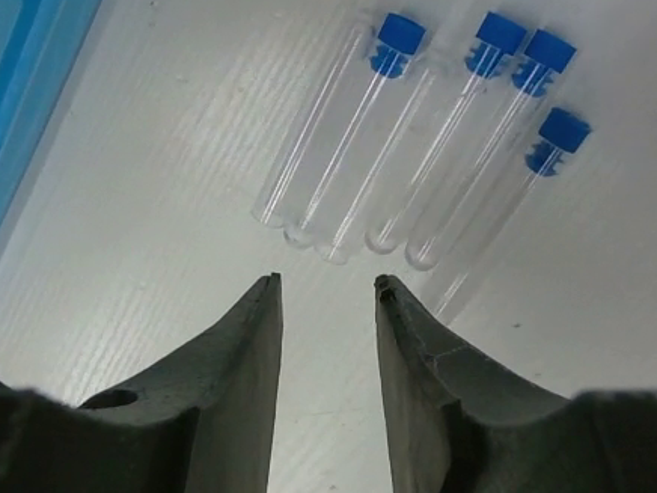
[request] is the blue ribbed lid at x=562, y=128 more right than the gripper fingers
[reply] Yes.
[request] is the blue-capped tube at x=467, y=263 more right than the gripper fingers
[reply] Yes.
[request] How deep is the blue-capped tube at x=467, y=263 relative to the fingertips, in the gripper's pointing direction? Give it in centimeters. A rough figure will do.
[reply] 3 cm.
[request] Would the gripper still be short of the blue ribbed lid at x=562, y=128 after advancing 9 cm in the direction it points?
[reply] No.
